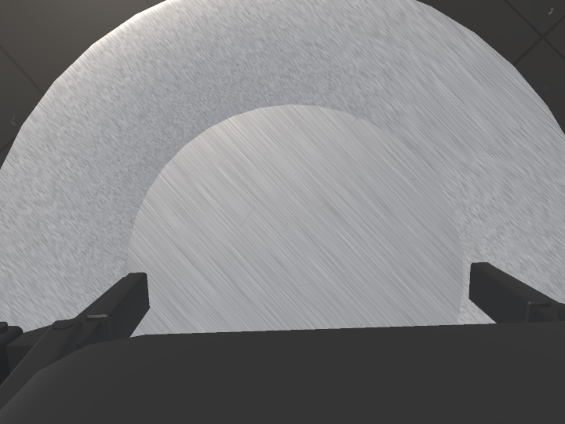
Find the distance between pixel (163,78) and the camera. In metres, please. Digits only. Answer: 0.173
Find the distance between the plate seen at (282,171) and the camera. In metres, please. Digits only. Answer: 0.178
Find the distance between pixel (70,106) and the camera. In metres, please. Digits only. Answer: 0.167
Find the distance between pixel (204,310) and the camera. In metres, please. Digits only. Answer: 0.171
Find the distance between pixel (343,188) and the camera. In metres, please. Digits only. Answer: 0.178
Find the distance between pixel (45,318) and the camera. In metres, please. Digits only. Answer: 0.160
